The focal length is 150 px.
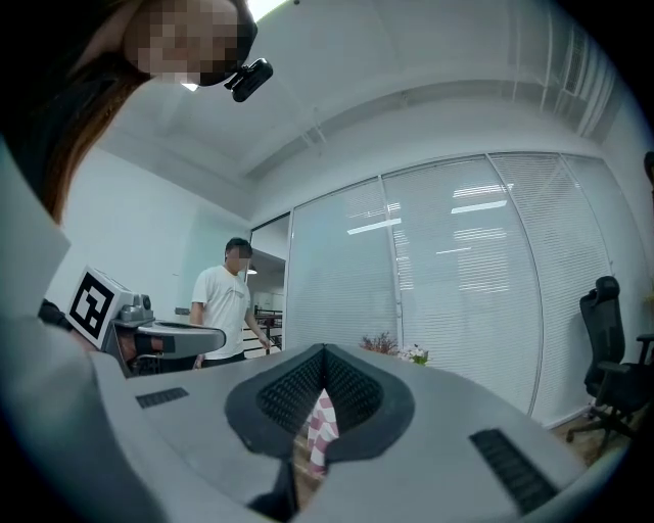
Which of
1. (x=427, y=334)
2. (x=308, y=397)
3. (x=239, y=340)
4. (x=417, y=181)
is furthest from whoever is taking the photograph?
(x=417, y=181)

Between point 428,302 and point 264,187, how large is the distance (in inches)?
111.33

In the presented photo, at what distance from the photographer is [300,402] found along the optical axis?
0.224ft

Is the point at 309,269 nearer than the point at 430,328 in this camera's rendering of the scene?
No

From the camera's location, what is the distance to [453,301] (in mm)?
843

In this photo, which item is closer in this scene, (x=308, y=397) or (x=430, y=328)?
(x=308, y=397)

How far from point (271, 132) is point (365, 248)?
2.201 m

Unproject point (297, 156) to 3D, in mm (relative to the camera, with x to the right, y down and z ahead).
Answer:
(-466, -1763, 2150)

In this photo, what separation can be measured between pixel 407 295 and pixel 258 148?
2742 millimetres

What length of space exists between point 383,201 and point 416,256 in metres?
0.577

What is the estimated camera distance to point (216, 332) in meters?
0.155

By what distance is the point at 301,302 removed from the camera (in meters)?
1.443

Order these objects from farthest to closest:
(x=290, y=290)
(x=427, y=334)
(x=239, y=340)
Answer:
1. (x=290, y=290)
2. (x=239, y=340)
3. (x=427, y=334)

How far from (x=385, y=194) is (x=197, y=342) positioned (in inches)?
60.03

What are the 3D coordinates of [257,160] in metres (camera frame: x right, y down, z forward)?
(-1.120, -1.697, 2.069)

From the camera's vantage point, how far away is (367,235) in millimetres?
1281

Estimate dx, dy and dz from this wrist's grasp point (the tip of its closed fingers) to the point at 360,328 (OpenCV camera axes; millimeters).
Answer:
(262, 421, 1019)

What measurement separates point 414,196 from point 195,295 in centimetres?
176.7

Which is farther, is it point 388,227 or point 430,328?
point 388,227

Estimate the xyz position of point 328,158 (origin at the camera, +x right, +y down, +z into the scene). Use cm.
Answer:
(2.1, -141.2, 178.1)

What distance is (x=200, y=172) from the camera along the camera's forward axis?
1.676 metres

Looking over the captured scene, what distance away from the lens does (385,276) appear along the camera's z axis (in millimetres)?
1128

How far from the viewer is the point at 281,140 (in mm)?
1776

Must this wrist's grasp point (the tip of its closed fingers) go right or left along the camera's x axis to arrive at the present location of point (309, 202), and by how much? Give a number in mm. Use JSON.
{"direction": "left", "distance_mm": 203}

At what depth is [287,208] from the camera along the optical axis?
189.1 cm

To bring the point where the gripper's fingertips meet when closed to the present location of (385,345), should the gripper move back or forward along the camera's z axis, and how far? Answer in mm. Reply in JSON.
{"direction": "forward", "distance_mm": 704}

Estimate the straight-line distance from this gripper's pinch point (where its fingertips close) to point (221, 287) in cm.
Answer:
105.1
